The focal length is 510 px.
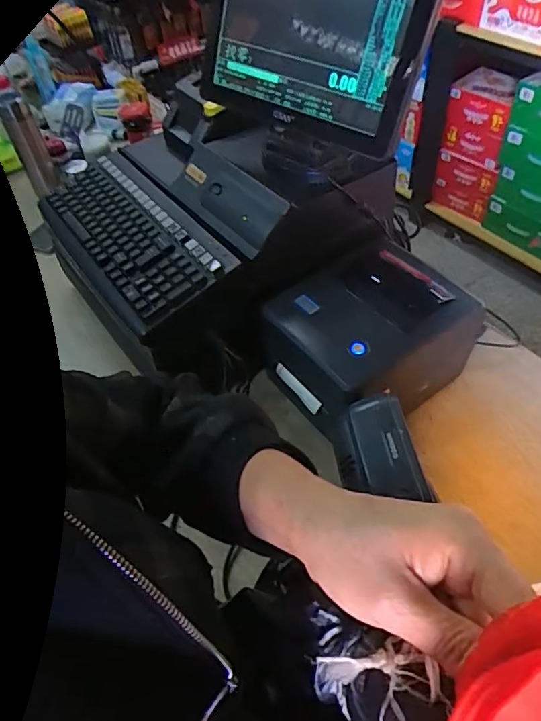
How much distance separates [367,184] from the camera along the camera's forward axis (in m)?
0.717

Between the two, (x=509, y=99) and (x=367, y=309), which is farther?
(x=509, y=99)

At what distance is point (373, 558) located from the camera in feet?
0.724

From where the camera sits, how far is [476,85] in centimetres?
191.1

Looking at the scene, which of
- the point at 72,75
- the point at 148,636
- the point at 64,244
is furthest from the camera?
the point at 72,75

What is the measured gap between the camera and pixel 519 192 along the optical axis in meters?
1.933

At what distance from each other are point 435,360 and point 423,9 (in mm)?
384

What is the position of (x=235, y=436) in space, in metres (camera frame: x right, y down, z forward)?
(-0.023, 0.050, 0.341)

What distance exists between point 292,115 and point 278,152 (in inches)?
2.52

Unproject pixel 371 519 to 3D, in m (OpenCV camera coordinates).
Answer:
(0.046, 0.072, 0.234)

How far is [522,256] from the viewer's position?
205.5cm

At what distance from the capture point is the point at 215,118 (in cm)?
75.4

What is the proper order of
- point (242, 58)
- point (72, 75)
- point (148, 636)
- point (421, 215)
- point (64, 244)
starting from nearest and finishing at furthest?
1. point (148, 636)
2. point (242, 58)
3. point (64, 244)
4. point (72, 75)
5. point (421, 215)

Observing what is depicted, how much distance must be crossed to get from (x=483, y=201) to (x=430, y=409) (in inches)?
64.08

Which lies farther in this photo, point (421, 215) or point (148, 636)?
point (421, 215)

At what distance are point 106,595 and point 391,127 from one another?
521 mm

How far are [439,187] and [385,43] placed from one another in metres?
1.797

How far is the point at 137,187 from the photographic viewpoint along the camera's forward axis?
2.555ft

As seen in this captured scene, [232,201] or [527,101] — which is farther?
[527,101]

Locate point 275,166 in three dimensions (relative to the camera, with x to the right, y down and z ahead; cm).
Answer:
(0.7, -25.8, 68.6)

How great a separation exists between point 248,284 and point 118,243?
0.661ft

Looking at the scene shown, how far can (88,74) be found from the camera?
1451 millimetres

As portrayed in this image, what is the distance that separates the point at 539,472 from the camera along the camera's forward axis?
0.679 meters
